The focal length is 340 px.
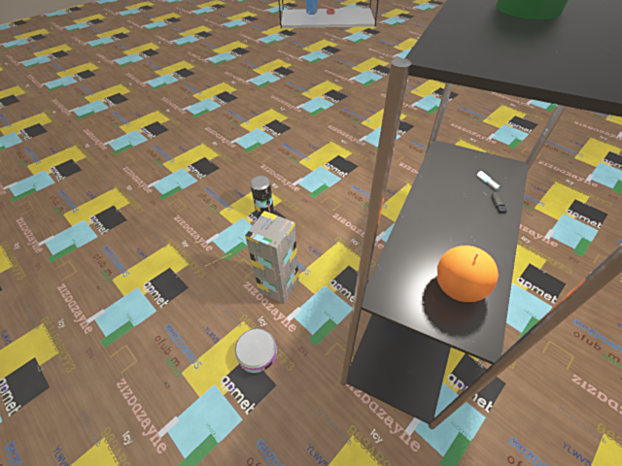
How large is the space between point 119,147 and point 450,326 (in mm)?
1250

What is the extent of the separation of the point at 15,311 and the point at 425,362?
0.944 metres

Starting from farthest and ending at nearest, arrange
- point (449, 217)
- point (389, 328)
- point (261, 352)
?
point (389, 328)
point (261, 352)
point (449, 217)

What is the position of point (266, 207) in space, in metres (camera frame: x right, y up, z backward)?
(-0.120, 0.070, -0.937)

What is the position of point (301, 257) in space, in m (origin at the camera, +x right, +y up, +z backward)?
(-0.024, -0.065, -0.903)

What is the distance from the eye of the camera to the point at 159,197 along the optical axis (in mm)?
1060

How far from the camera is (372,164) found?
1.148 meters

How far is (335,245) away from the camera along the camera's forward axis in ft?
3.047

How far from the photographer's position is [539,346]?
2.432ft

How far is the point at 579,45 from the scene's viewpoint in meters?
0.230

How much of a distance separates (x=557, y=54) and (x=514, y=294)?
2.408 ft

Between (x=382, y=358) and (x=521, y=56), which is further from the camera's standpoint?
(x=382, y=358)

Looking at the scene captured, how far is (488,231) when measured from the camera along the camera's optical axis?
53.4 cm

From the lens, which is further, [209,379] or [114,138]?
[114,138]

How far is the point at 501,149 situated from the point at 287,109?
80.3 centimetres

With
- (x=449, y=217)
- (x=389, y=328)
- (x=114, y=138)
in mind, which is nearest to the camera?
(x=449, y=217)

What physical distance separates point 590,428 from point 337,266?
1.908 feet

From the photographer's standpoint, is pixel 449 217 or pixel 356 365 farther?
pixel 356 365

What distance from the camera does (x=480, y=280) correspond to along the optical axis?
410mm

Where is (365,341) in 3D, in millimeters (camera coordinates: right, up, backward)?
(119, -235, -747)

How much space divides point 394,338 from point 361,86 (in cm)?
113.9

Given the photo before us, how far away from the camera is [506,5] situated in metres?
0.267

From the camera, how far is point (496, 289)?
467 mm
